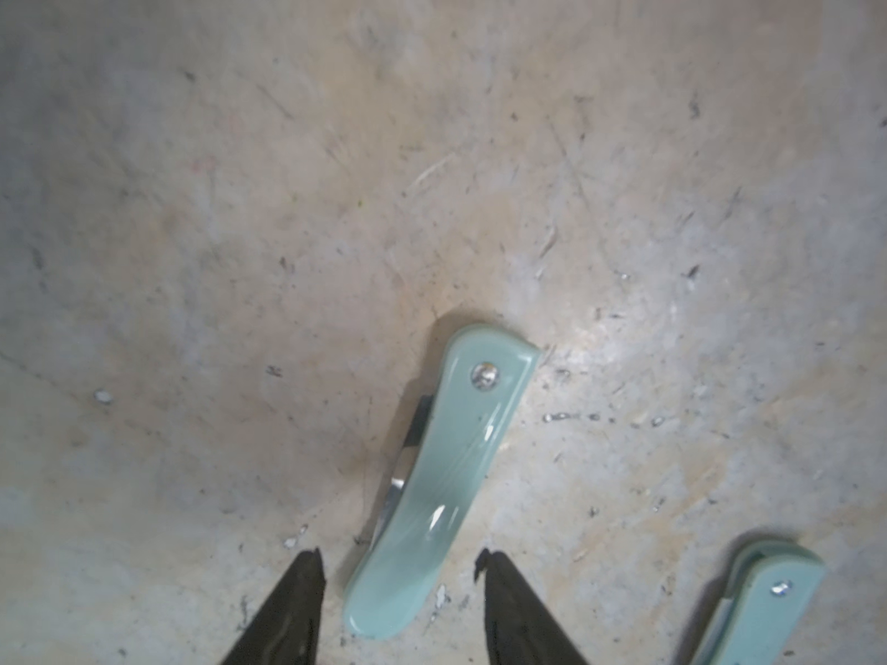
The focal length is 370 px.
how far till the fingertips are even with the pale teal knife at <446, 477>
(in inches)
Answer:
0.5 inches ahead.
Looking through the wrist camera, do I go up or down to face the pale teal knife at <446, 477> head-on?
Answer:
Up from the camera's view.
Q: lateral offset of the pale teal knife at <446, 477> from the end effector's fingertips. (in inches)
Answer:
That's 0.6 inches to the right.
